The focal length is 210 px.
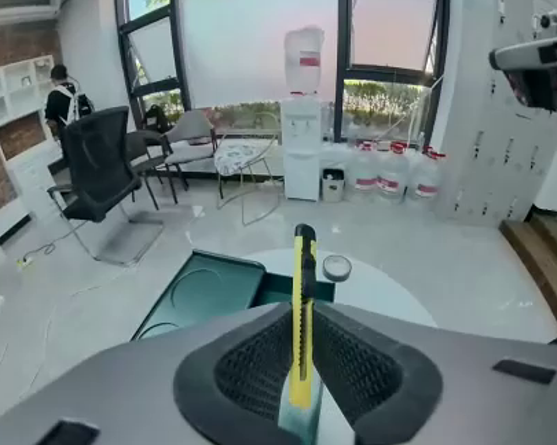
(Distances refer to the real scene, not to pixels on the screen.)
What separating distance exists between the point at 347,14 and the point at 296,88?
1.079 m

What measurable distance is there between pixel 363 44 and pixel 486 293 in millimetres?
2526

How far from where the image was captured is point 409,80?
1656 mm

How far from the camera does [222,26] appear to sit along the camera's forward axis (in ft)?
5.851

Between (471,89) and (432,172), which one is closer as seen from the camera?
(471,89)

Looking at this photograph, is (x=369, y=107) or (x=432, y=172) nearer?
(x=432, y=172)

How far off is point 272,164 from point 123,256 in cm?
177.0

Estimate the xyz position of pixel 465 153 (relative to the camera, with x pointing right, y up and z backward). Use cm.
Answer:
(149.0, 53.4, -122.0)

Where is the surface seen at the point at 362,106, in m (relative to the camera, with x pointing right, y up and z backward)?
(0.926, 1.304, -1.994)

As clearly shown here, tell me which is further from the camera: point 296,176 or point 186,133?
point 186,133

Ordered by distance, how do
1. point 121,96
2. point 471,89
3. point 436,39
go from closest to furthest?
point 471,89
point 436,39
point 121,96

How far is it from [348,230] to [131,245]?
1912 millimetres

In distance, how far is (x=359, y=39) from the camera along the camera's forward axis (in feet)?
5.180

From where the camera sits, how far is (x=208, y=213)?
2.004 meters

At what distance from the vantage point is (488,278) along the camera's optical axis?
107.6 centimetres

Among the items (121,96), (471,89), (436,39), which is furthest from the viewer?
(121,96)

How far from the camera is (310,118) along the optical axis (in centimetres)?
153.5

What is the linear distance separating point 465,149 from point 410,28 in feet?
4.714

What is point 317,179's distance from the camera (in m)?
1.852

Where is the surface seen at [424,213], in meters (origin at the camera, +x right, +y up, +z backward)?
(1.409, 0.065, -1.731)

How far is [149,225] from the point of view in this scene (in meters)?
1.910

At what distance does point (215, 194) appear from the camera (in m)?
2.281

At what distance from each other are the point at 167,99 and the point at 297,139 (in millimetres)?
2254
